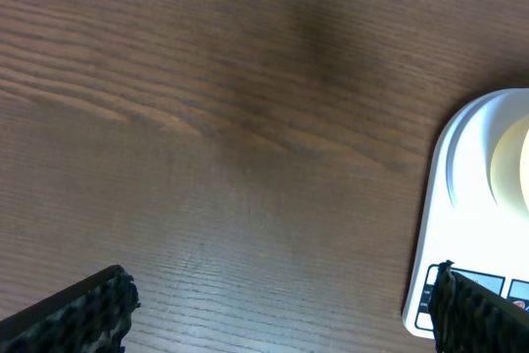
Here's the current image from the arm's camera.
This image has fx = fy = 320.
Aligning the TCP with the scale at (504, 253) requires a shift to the right.
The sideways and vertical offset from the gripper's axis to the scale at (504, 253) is 18 cm to the right and 10 cm down.
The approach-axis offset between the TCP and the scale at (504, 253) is 13 cm.
